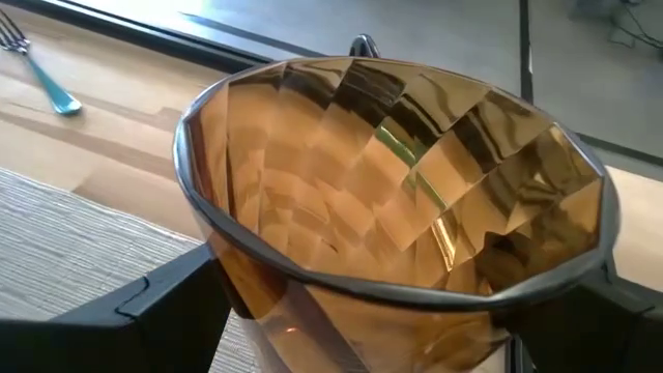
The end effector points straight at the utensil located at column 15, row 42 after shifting 33.9 centimeters left and 7.3 centimeters up.
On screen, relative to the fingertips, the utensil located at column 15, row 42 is higher.
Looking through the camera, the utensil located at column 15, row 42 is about 33.8 centimeters away.
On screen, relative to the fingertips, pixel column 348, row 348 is lower.
